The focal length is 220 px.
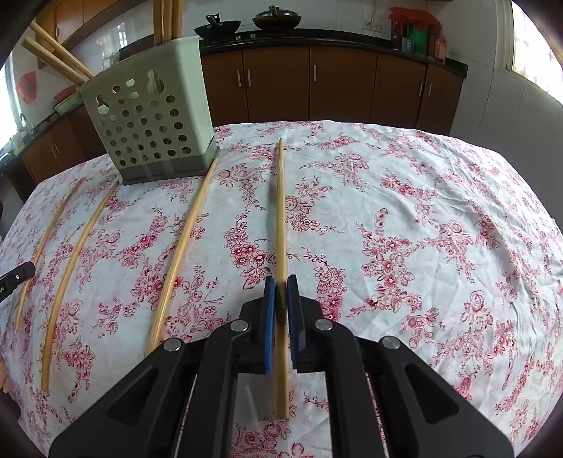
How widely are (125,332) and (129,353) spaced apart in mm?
16

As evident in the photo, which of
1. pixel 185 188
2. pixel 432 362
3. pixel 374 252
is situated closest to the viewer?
pixel 432 362

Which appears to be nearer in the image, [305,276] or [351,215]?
[305,276]

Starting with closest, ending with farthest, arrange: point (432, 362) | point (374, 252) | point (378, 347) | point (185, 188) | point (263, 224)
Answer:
1. point (378, 347)
2. point (432, 362)
3. point (374, 252)
4. point (263, 224)
5. point (185, 188)

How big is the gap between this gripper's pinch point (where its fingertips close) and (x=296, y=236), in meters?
0.043

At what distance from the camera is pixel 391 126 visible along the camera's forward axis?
124.1cm

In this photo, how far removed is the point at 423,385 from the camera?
0.045m

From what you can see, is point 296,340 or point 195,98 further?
point 195,98

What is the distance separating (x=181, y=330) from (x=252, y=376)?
0.051m

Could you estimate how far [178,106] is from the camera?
0.154 meters

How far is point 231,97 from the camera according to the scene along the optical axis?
1.110m

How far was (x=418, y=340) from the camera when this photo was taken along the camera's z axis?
0.099 m

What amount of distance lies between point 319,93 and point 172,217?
127.2cm

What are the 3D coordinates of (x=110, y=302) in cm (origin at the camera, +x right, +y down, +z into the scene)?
(-12.9, 5.6, 11.9)

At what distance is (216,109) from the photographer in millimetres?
1159

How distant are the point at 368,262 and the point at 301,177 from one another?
10.5 centimetres

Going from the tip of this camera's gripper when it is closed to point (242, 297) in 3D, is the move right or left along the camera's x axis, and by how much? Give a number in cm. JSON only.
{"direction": "left", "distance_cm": 2.5}

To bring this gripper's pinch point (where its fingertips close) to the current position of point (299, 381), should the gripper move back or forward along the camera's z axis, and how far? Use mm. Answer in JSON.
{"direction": "back", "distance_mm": 36}

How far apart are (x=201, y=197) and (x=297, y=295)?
0.433 ft

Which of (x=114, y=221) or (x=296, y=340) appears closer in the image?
(x=296, y=340)

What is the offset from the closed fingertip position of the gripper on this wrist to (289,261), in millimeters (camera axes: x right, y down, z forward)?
(4, -15, 14)

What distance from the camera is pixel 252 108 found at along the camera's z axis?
1177 millimetres

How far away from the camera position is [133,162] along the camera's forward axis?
0.643 ft

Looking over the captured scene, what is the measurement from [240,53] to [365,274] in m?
1.295

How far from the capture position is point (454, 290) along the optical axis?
11.6cm

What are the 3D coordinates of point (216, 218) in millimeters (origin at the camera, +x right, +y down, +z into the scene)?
(-52, -8, 171)

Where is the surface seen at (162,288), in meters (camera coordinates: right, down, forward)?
(-0.082, 0.041, 0.131)
